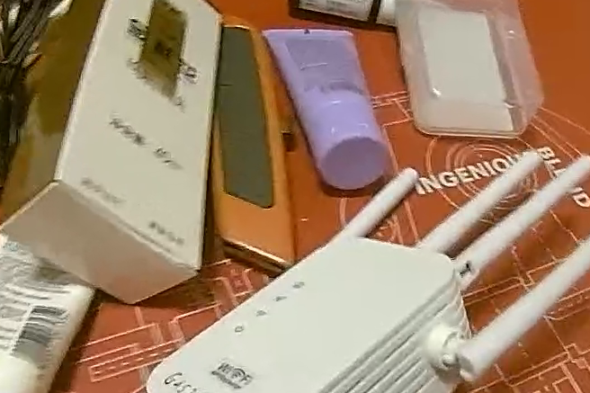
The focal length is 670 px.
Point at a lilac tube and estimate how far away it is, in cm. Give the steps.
Location: (321, 73)
Endpoints: (298, 115), (367, 88)
Size in the image = sqrt((367 - 298)^2 + (115 - 88)^2) = 74 px
Actual size ≈ 3.1 cm
Distance = focal length * actual size / size in the image = 670 * 3.1 / 74 = 28.1 cm
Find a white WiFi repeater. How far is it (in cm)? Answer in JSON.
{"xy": [301, 390], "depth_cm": 16.0}
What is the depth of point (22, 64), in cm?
24.2
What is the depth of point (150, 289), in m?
0.219
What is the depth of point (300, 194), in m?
0.270
